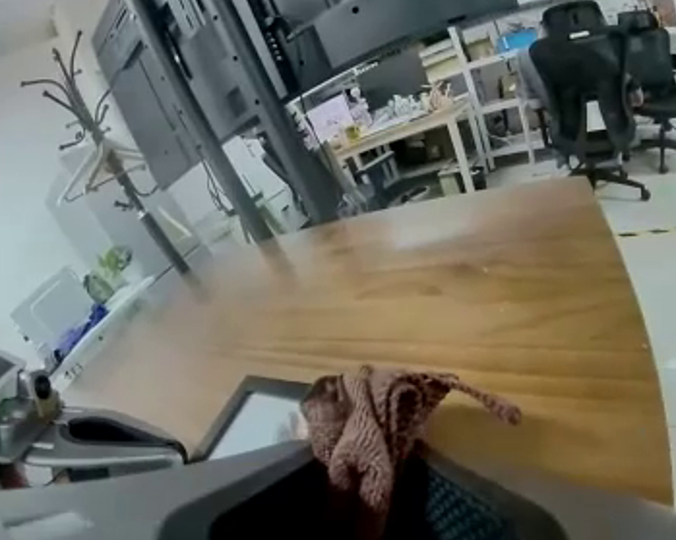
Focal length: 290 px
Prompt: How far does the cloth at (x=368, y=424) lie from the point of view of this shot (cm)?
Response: 8.2 centimetres

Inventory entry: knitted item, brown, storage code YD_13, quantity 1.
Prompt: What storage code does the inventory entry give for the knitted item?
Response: The storage code is YD_13.

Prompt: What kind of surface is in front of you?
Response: It is a wooden tabletop with a visible grain.

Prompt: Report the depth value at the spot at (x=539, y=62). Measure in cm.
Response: 116.2 centimetres

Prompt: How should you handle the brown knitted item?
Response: Grip it firmly without snagging the knit.

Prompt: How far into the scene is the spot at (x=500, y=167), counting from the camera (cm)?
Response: 256.9 centimetres

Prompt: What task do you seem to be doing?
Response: You seem to be picking up or moving a brown knitted item at a table.

